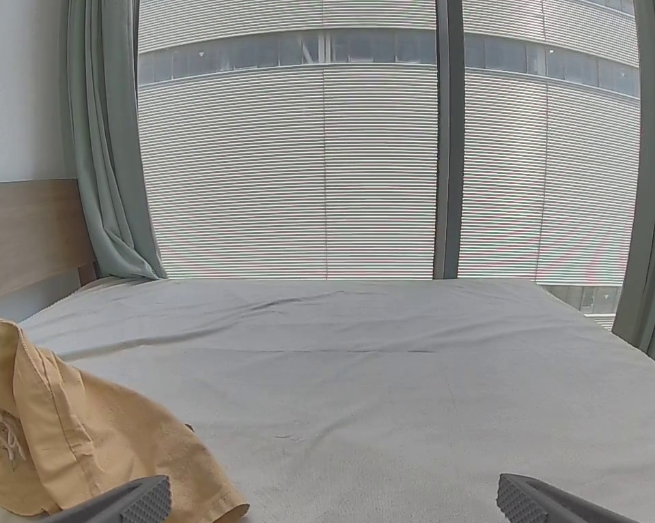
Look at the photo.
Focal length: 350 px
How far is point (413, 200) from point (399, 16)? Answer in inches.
Just about 33.1 inches.

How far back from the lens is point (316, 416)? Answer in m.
The depth is 0.546 metres.

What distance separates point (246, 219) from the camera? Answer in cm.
I'd estimate 155.3 centimetres.

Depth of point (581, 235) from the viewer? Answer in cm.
About 141.3 centimetres from the camera.

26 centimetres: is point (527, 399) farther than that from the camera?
Yes

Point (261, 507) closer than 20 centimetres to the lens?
No

